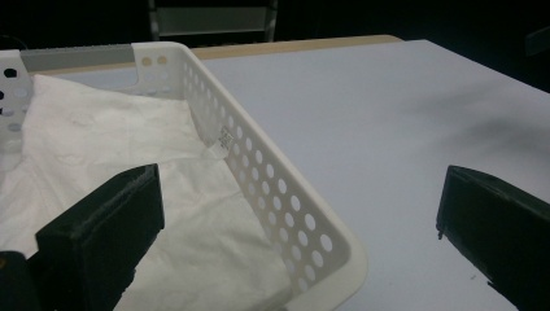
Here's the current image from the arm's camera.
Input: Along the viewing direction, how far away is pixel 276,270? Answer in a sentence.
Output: From where the picture was taken, pixel 276,270 is about 156 mm away.
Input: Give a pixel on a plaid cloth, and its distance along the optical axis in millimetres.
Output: I don't see a plaid cloth.
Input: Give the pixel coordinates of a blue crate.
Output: I don't see any blue crate in this image.
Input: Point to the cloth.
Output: 131,148
